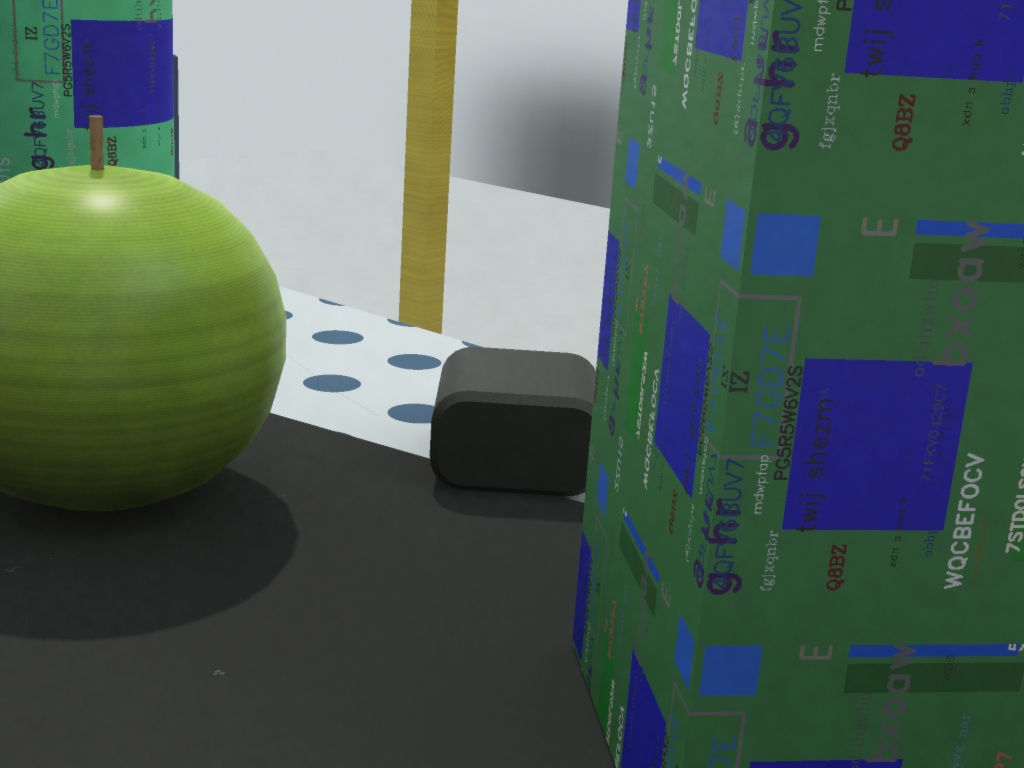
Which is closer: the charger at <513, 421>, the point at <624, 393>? Of the two, the charger at <513, 421> and the point at <624, 393>, the one nearest the camera is the point at <624, 393>.
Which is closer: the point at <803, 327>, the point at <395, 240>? Of the two, the point at <803, 327> and the point at <395, 240>, the one nearest the camera is the point at <803, 327>.
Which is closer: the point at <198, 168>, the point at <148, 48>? Of the two, the point at <198, 168> and the point at <148, 48>, the one nearest the camera is the point at <148, 48>.
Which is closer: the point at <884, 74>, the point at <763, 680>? Of the two, the point at <884, 74> and the point at <763, 680>, the one nearest the camera is the point at <884, 74>.
